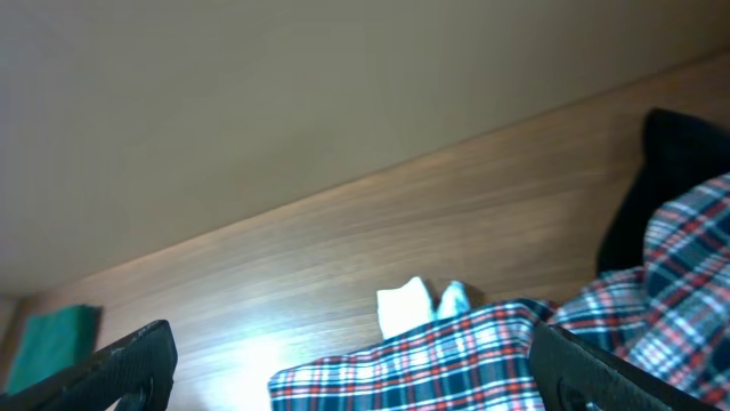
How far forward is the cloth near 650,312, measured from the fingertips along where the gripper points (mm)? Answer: 170 mm.
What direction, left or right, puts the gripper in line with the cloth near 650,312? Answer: Right.
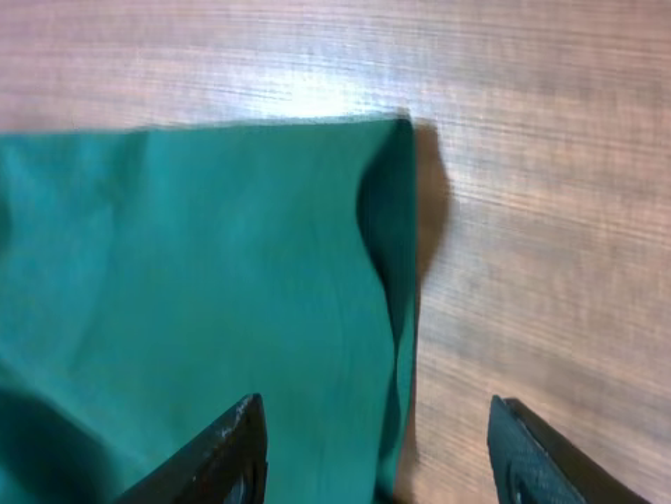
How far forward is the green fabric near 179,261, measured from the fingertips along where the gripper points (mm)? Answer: 124 mm.
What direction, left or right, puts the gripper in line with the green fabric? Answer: Left.
